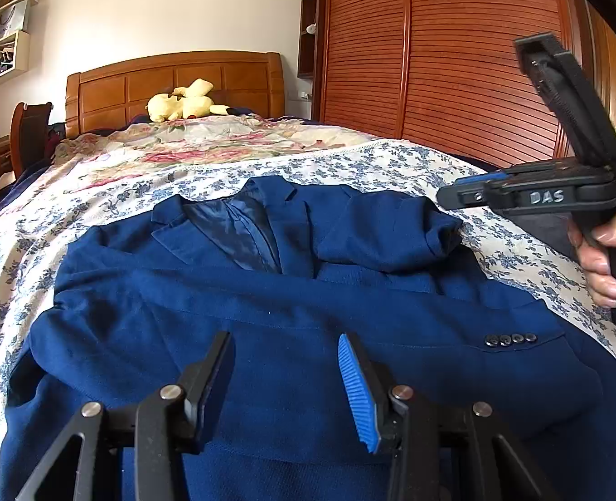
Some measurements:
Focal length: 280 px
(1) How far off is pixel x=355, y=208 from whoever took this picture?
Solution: Somewhere near 12.5 in.
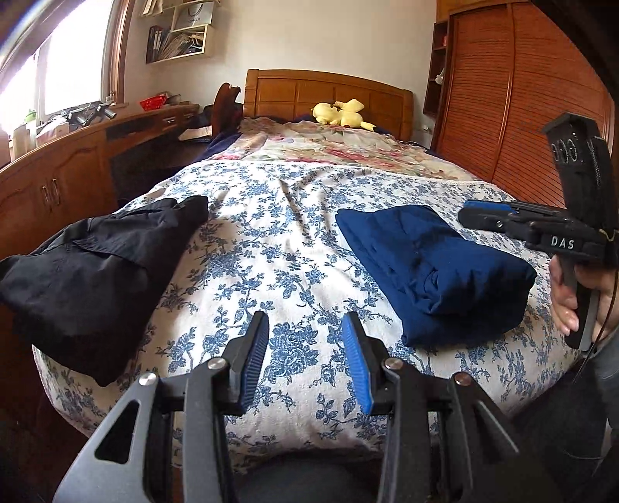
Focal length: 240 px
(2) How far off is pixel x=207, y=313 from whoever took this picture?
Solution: Somewhere near 9.6 in.
